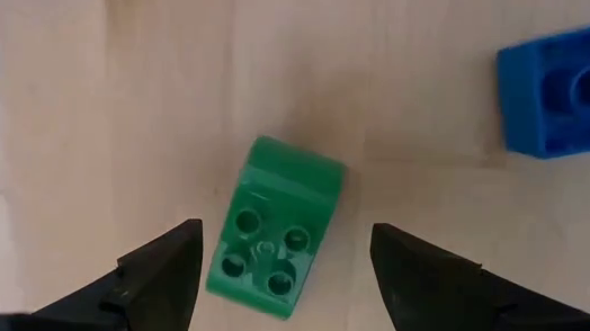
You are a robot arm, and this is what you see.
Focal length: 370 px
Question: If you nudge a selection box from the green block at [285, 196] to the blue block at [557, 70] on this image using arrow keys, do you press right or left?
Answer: Right

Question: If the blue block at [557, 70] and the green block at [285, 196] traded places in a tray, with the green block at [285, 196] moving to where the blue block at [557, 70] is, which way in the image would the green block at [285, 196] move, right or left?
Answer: Right

